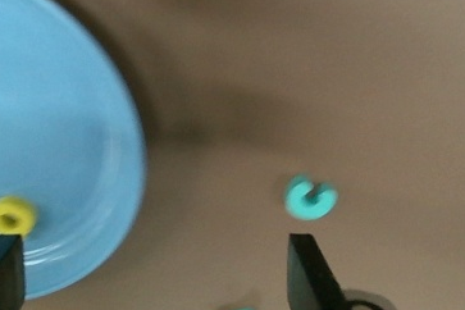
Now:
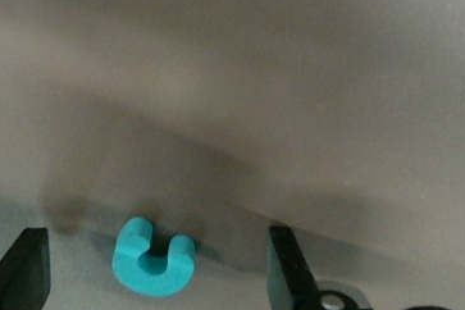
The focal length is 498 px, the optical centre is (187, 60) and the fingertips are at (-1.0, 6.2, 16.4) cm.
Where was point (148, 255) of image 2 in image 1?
[309, 194]
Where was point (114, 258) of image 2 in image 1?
[286, 198]
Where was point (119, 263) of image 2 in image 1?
[289, 201]
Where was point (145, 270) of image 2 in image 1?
[306, 204]
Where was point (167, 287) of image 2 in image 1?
[321, 211]
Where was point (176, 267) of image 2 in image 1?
[326, 198]
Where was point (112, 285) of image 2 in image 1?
[279, 220]
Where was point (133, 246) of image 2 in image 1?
[300, 190]
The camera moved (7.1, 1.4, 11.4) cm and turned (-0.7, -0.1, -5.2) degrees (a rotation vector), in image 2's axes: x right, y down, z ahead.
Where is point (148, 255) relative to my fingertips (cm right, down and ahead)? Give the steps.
In image 1: (309, 194)
Lens distortion: small
Corrected for the turn = (309, 194) rotated by (0.7, 0.1, 5.2) degrees = (297, 198)
Shift in x = 297 - 148 = 149 px
Pixels from centre = 297 - 187 = 110 px
Depth = (focal length · move right - pixels from centre · move ahead) / shift = (498 · 7.1 - 110 · 11.4) / 149 = (3535.8 - 1254) / 149 = 2281.8 / 149 = 15.3 cm
Right of the camera = (x - centre x) · depth / focal length = (148 - 187) · 15.3 / 498 = -1.2 cm
Down from the camera = (y - centre y) · depth / focal length = (255 - 60) · 15.3 / 498 = 6.0 cm
From the fingertips = (right, down, depth) - fingertips = (-1.2, 6.0, 15.3) - (-1.0, 6.2, 16.4) = (-0.2, -0.2, -1.1) cm
Between the fingers? yes
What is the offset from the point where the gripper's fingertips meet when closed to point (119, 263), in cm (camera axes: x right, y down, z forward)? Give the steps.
In image 1: (289, 201)
Lens distortion: small
Corrected for the turn = (289, 201) rotated by (0.7, 0.1, 5.2) degrees = (277, 203)
Shift in x = 277 - 119 = 158 px
Pixels from centre = 277 - 187 = 90 px
Depth = (focal length · move right - pixels from centre · move ahead) / shift = (498 · 7.1 - 90 · 11.4) / 158 = (3535.8 - 1026) / 158 = 2509.8 / 158 = 15.9 cm
Right of the camera = (x - centre x) · depth / focal length = (119 - 187) · 15.9 / 498 = -2.2 cm
Down from the camera = (y - centre y) · depth / focal length = (263 - 60) · 15.9 / 498 = 6.5 cm
From the fingertips = (right, down, depth) - fingertips = (-2.2, 6.5, 15.9) - (-1.0, 6.2, 16.4) = (-1.2, 0.3, -0.5) cm
Between the fingers? yes
